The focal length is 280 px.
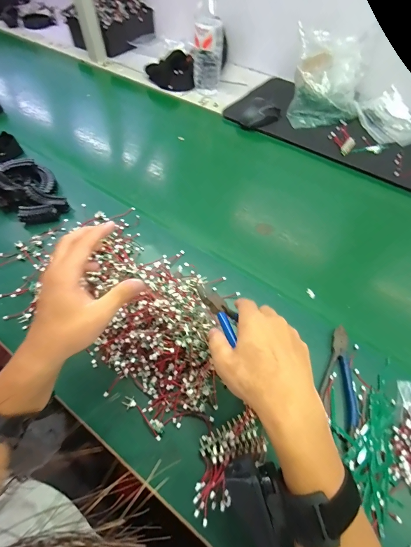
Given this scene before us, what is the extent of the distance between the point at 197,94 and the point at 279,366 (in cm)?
82.4

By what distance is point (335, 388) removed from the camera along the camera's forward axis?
14.23 inches

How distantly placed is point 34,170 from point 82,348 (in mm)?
438

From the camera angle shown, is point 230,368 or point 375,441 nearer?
point 230,368

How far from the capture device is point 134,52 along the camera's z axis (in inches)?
39.19

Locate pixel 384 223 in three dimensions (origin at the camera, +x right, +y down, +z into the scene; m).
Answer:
(0.404, -0.114, 0.630)

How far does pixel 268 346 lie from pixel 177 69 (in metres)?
0.876

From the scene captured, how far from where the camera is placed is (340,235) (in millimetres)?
686

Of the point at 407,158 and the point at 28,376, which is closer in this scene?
the point at 28,376

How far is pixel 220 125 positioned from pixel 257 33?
1.311 ft

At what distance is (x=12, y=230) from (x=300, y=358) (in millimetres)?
546

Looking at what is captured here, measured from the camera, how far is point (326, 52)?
2.322ft

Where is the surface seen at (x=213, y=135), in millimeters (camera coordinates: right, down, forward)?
(24, -422, 851)

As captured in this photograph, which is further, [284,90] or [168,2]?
[168,2]

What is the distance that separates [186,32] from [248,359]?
119.7 cm

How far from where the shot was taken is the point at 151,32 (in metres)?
1.008

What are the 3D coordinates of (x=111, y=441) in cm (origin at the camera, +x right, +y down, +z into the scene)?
(-11.0, 19.8, 32.8)

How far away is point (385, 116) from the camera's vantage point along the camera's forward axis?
28.92 inches

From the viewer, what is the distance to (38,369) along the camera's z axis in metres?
0.254

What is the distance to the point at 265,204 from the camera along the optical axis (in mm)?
813

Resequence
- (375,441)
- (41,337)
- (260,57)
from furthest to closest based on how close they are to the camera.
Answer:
1. (260,57)
2. (375,441)
3. (41,337)

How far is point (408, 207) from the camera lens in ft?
1.964

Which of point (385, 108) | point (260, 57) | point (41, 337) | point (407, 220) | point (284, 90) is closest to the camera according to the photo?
point (41, 337)
